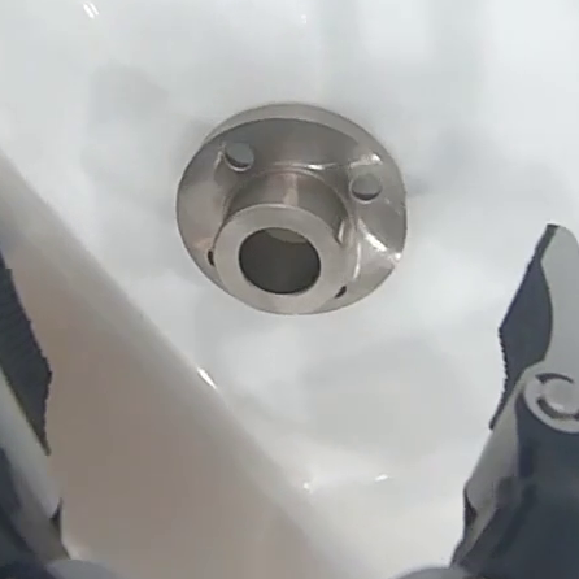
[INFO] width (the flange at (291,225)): 2 inches.
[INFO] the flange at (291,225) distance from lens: 5 inches.
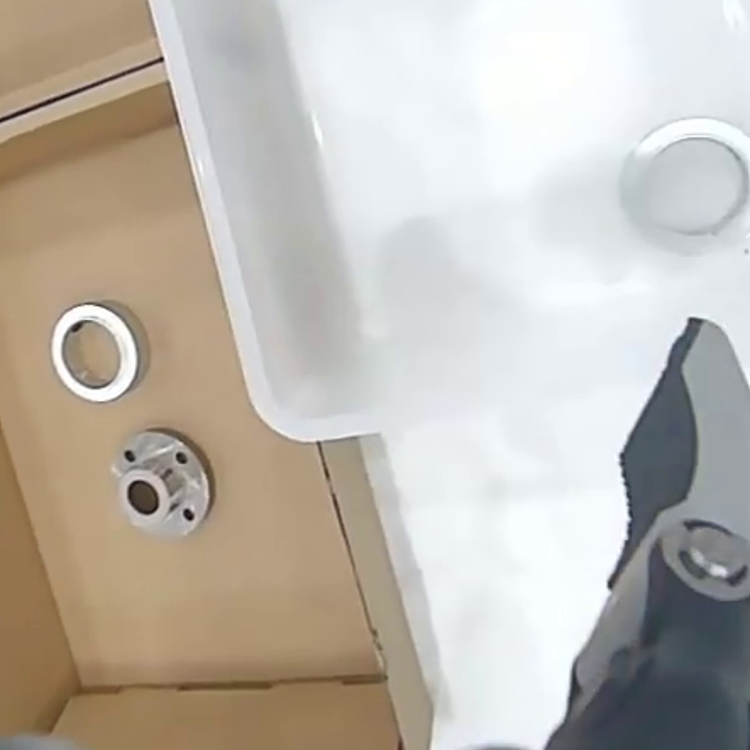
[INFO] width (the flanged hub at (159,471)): 2 inches.
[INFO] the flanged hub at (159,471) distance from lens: 16 inches.
